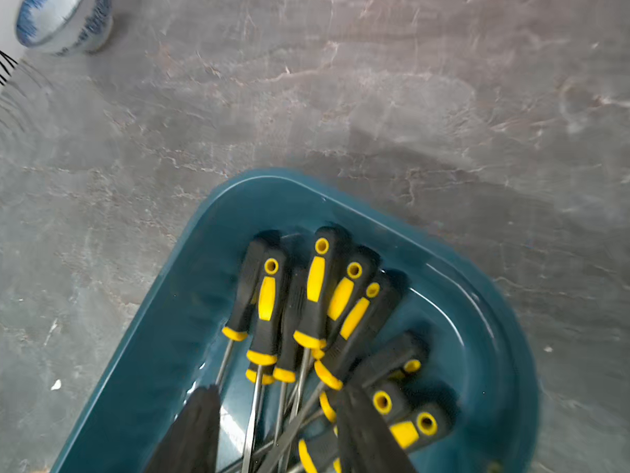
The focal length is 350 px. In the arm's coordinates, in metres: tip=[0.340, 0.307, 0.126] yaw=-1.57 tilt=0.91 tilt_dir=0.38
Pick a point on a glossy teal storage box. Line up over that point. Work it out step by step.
Glossy teal storage box: pixel (480, 377)
Going straight down, the gripper lands at: (360, 375)
Gap right in the image ≈ 0.054 m
Gap up in the image ≈ 0.001 m
Image right, in the arm's axes = (cos(yaw), sin(yaw)) = (cos(-1.57), sin(-1.57)) = (0.001, -1.000)
Image up, in the arm's axes = (-sin(yaw), cos(yaw)) = (1.000, 0.001)
Move = gap right × image right + gap up × image up = 0.054 × (0.001, -1.000) + 0.001 × (1.000, 0.001) = (0.001, -0.054) m
Goal = tip + move = (0.340, 0.307) + (0.001, -0.054) = (0.341, 0.253) m
Length of the move = √(0.001² + (-0.054)²) = 0.054 m
Lined up to begin with (within 0.02 m)? 0.054 ≥ 0.02, so no
